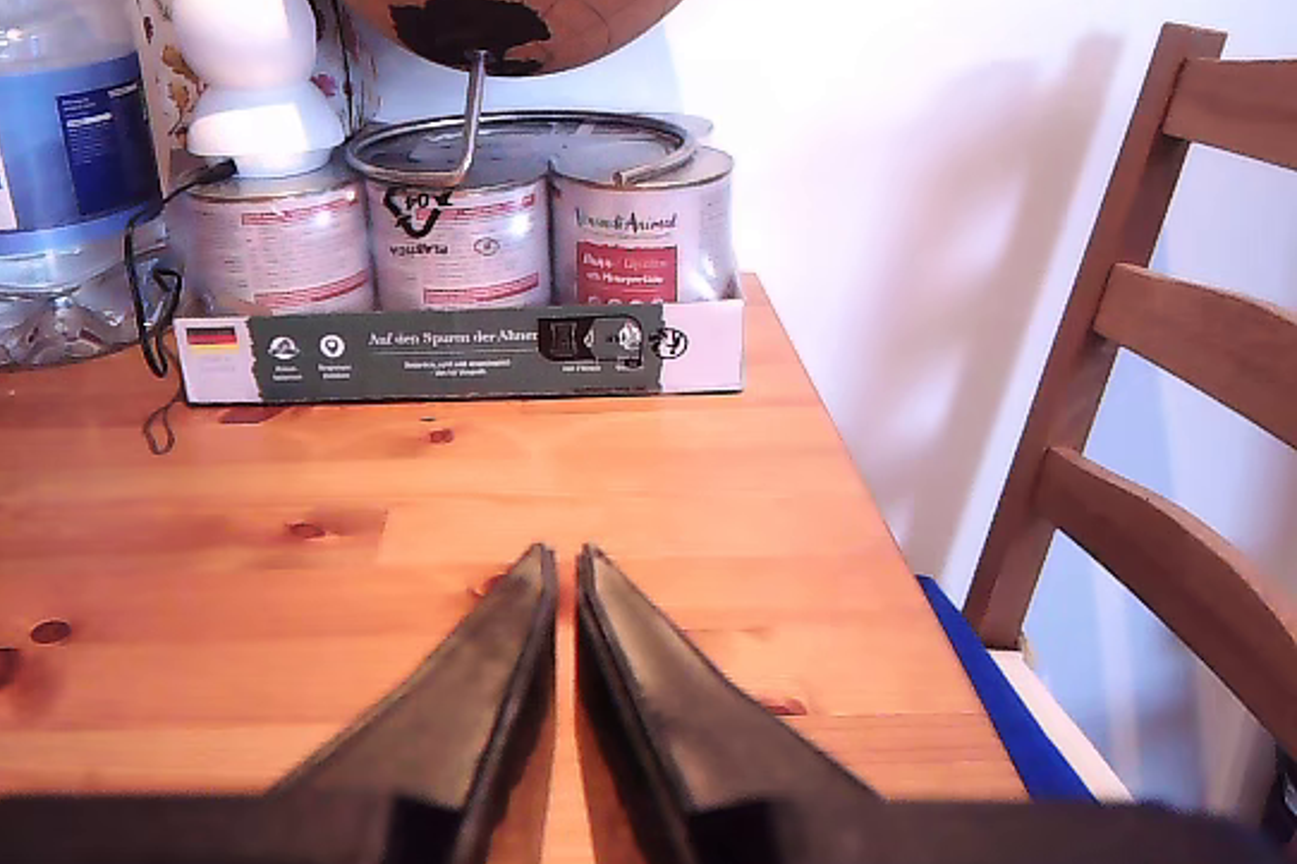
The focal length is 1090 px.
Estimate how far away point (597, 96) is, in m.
0.717
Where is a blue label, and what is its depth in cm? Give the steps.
Location: (29, 163)
Edges: (5, 76), (21, 253)
Size in the image = sqrt((21 - 5)**2 + (253 - 76)**2) = 178 px
Actual size ~ 10.1 cm
Distance from the camera = focal length * actual size / size in the image = 1090 * 10.1 / 178 = 61.8 cm
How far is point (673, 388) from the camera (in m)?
0.620
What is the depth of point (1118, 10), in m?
0.703
